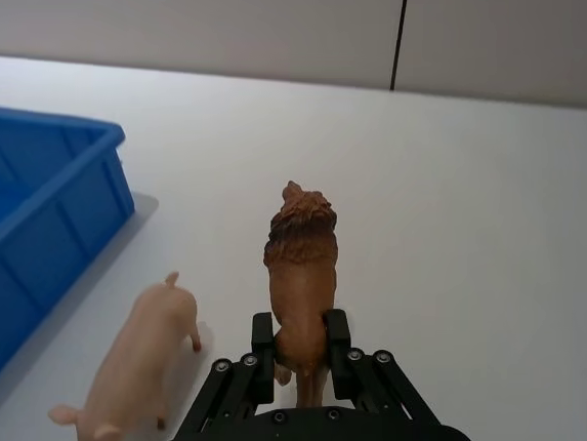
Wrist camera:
The blue box at [45, 210] — depth? Answer in a sentence. I'd estimate 0.227 m.
The spot at [574, 161] — depth? Answer in a sentence. I'd estimate 0.361 m.
The pink pig doll at [137, 379] — depth? Answer in a sentence. I'd estimate 0.165 m.
The brown lion doll at [302, 249] — depth? Answer in a sentence. I'd estimate 0.169 m.
The spot at [85, 154] — depth? Answer in a sentence. I'd estimate 0.257 m.
The spot at [461, 298] — depth? Answer in a sentence. I'd estimate 0.258 m.
Say which is more distant from the camera: the spot at [219, 290] or the spot at [238, 219]. Answer in a sentence. I'd go with the spot at [238, 219].
I need the actual distance from the pink pig doll at [137, 379] to the blue box at [45, 210], not the on-screen one. Tell me briefly. Best guess: 0.122 m.
